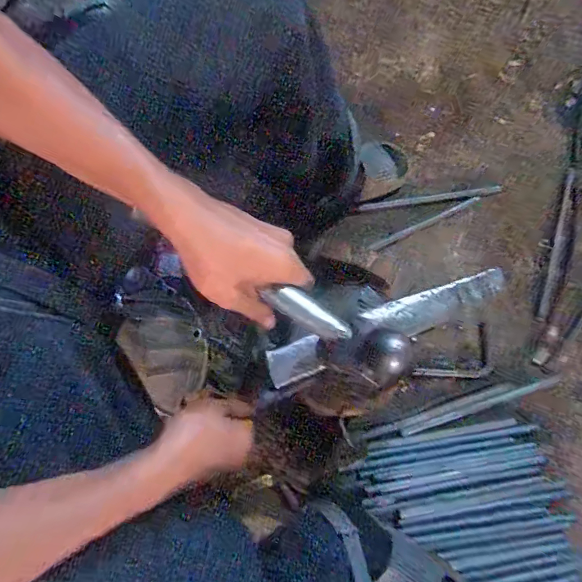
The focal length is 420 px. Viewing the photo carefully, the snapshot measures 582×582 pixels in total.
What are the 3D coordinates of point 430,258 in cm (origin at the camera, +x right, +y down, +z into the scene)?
(28.4, -6.6, 85.6)

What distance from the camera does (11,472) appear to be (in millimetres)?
305

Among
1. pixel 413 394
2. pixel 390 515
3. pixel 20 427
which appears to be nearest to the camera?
pixel 20 427

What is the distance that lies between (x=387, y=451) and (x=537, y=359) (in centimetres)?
36.1

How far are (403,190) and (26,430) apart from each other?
77.7cm

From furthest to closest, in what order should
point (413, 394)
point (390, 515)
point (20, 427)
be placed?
point (413, 394) → point (390, 515) → point (20, 427)

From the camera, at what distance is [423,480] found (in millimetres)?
763

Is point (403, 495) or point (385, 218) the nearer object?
point (403, 495)

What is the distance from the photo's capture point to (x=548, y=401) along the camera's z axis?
2.718 feet

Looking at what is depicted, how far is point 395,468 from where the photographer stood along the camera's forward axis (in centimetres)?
76.1

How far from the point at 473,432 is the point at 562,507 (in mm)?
193

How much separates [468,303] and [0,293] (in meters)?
0.47

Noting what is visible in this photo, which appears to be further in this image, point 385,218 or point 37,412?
point 385,218

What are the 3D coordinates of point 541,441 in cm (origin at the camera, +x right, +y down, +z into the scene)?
(48.3, 29.1, 80.8)

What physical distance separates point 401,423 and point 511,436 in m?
0.22

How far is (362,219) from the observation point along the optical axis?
33.38 inches

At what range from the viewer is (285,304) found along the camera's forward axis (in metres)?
0.36

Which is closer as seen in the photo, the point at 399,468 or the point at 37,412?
the point at 37,412

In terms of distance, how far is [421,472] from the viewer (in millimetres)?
766

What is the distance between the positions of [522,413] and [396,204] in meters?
0.48

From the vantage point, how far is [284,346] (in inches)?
18.10

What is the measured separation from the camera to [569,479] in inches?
30.71

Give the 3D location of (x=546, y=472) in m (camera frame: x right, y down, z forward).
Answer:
(0.482, 0.342, 0.789)
